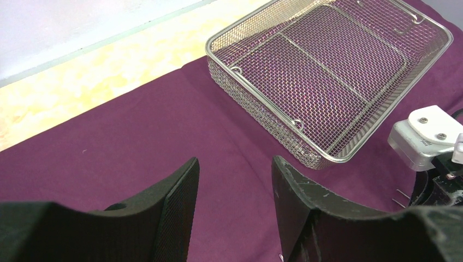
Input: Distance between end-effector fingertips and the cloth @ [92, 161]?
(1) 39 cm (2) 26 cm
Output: (2)
